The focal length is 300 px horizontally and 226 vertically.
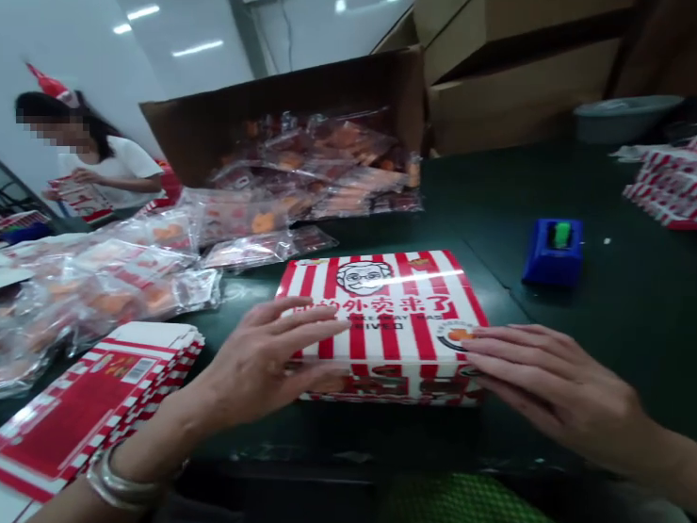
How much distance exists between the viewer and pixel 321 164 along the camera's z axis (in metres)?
0.84

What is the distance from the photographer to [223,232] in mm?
700

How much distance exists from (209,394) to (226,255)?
1.715ft

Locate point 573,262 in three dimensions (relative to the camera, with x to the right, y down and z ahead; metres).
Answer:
(0.305, 0.003, 0.470)

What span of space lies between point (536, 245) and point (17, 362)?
0.86 metres

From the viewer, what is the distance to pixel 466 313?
11.48 inches

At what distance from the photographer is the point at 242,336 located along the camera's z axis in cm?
21.1

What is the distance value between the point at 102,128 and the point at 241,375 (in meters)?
1.57

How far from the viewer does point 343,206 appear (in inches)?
31.84

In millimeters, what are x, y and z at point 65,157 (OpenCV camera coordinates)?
(-1201, -592, 1106)

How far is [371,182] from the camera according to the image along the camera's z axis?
31.14 inches

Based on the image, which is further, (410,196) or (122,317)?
(410,196)

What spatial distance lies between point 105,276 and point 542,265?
2.467ft

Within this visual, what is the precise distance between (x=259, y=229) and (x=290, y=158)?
0.38 metres

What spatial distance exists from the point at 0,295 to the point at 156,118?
28.35 inches

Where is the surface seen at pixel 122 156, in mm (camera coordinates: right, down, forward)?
(-972, -602, 1157)

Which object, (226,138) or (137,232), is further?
(226,138)

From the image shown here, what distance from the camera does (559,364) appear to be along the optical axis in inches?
8.95

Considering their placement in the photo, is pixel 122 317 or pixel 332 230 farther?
pixel 332 230

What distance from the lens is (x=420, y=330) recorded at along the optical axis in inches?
10.86

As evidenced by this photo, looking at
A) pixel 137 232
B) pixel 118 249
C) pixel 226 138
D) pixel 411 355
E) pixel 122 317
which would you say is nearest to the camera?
pixel 411 355

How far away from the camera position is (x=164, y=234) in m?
0.68

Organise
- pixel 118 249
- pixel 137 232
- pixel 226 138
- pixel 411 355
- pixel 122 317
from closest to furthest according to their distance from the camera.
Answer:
pixel 411 355
pixel 122 317
pixel 118 249
pixel 137 232
pixel 226 138
